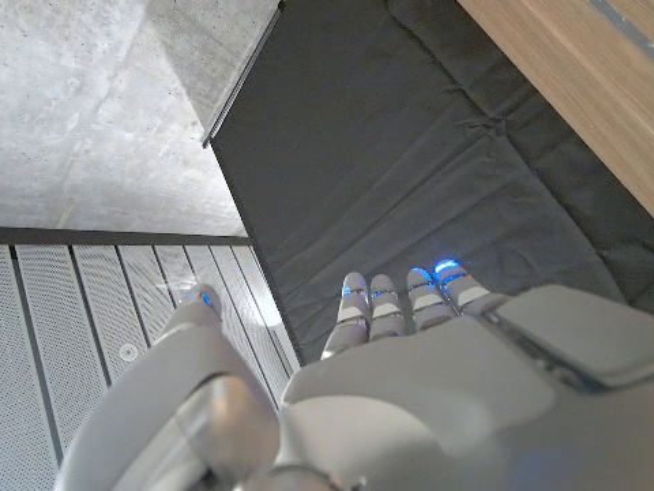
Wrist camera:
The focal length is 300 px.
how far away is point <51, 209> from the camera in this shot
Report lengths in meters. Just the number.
1.194
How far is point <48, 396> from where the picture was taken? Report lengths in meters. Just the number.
0.959
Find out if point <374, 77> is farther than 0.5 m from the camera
yes
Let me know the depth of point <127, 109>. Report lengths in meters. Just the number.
1.061
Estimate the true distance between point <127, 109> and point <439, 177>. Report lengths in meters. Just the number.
1.085
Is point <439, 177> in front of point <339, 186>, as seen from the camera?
yes
